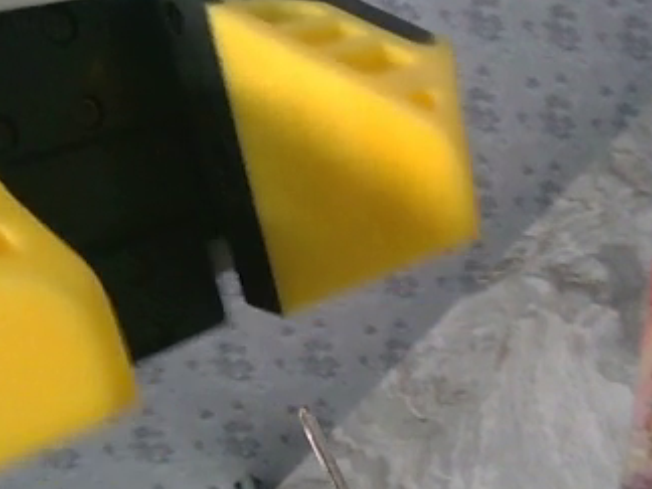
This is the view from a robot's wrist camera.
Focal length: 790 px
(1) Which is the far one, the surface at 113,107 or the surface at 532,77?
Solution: surface at 532,77
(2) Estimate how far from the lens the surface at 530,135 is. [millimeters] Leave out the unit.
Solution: 805
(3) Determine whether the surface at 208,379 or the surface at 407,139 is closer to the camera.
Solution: surface at 407,139
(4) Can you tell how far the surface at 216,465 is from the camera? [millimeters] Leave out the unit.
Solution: 804
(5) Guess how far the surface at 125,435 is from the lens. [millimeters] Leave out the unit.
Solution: 770
